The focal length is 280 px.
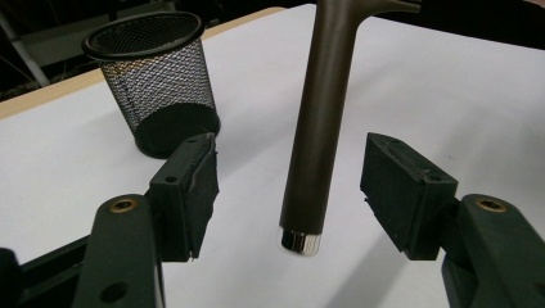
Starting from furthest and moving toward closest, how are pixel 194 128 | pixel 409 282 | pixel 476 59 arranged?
pixel 476 59 > pixel 194 128 > pixel 409 282

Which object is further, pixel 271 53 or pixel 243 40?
pixel 243 40

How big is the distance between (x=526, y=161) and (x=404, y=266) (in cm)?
15.6

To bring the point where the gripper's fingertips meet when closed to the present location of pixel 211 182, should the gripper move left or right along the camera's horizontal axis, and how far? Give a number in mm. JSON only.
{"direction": "left", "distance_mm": 31}

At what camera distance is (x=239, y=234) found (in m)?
0.192

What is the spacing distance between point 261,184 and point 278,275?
74mm

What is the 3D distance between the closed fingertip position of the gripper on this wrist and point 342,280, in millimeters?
97

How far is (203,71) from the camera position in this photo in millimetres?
229

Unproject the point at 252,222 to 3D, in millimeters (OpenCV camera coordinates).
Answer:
(-14, 49, 199)

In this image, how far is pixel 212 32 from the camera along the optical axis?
52.2cm

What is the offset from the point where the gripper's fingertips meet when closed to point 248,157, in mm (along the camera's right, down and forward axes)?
(-31, 1, 136)

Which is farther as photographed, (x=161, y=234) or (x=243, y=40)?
(x=243, y=40)

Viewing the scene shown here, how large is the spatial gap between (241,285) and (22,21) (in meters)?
1.697

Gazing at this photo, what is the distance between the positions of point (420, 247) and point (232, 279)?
5.01 inches

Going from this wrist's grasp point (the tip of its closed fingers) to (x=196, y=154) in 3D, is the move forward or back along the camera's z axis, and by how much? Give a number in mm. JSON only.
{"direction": "back", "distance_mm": 24}

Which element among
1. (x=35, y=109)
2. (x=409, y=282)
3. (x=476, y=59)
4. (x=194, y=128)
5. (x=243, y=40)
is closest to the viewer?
(x=409, y=282)

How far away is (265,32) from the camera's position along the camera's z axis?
1.496 ft

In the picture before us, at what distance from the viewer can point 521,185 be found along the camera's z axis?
21.2cm

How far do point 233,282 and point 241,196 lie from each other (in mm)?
65

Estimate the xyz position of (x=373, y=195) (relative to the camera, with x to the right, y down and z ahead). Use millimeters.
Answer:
(34, 14, 93)

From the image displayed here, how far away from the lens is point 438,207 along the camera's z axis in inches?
2.73

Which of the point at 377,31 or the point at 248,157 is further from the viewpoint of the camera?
the point at 377,31

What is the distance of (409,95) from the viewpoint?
1.007 feet

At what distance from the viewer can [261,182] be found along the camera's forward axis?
0.737ft

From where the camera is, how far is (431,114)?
280 mm

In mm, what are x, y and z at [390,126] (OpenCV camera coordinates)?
(114, -27, 269)

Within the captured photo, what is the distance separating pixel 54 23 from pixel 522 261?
1.807 metres
